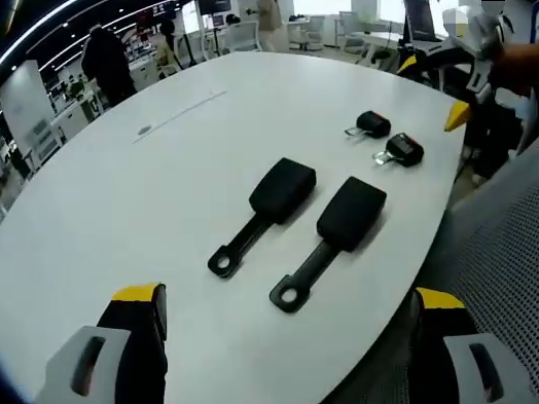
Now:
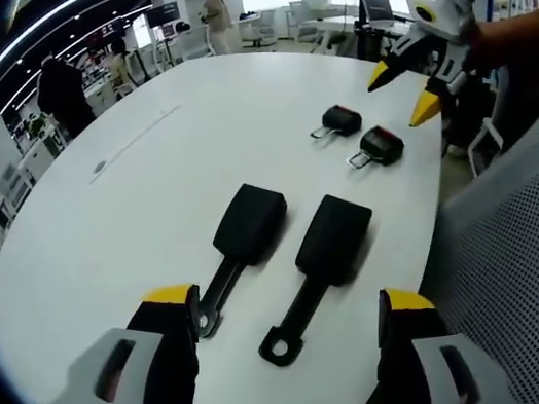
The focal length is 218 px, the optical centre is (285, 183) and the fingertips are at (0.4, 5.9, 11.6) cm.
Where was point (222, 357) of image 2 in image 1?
[236, 297]
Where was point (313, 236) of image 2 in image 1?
[335, 205]
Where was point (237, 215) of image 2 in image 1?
[273, 181]
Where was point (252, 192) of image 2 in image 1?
[289, 165]
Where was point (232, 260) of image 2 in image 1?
[262, 217]
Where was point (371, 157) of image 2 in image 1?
[394, 157]
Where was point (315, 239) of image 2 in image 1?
[337, 207]
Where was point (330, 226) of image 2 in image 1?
[351, 199]
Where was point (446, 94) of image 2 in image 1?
[475, 102]
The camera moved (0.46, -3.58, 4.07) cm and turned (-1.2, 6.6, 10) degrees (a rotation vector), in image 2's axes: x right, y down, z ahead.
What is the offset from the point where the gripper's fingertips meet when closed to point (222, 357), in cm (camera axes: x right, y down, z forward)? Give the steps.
Match in image 1: (236, 297)
Lens distortion: too large to triangulate
Estimated depth ≈ 13.8 cm
Right of the camera ≈ -5.4 cm
Down from the camera ≈ 15.0 cm
From the fingertips = (right, down, depth) − fingertips = (-5.4, 15.0, 13.8) − (0.4, 5.9, 11.6) = (-5.8, 9.1, 2.2) cm
Is that point where the fingertips would close? no
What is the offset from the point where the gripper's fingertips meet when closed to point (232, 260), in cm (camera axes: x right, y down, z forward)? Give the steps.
Match in image 1: (262, 217)
Lens distortion: too large to triangulate
Estimated depth ≈ 19.1 cm
Right of the camera ≈ -4.9 cm
Down from the camera ≈ 7.2 cm
From the fingertips = (right, down, depth) − fingertips = (-4.9, 7.2, 19.1) − (0.4, 5.9, 11.6) = (-5.3, 1.3, 7.5) cm
Is that point where the fingertips would close? no
